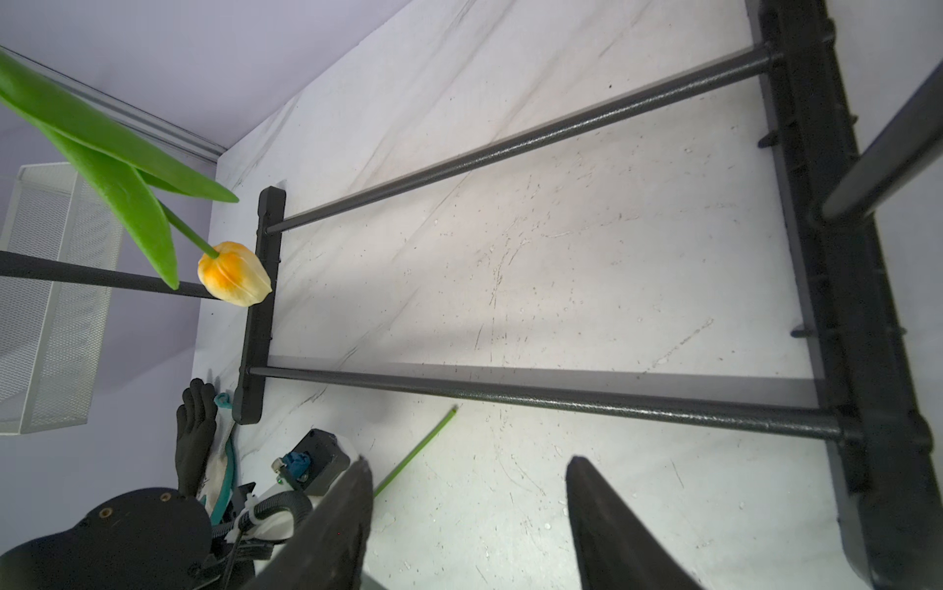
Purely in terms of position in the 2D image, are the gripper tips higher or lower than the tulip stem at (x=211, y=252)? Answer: Lower
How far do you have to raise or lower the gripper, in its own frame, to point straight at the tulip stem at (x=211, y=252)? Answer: Up by 1.3 cm
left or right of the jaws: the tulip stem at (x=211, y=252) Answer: Left
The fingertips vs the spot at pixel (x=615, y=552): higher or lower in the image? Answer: Higher
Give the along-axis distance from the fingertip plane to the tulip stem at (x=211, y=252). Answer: 13.3 cm
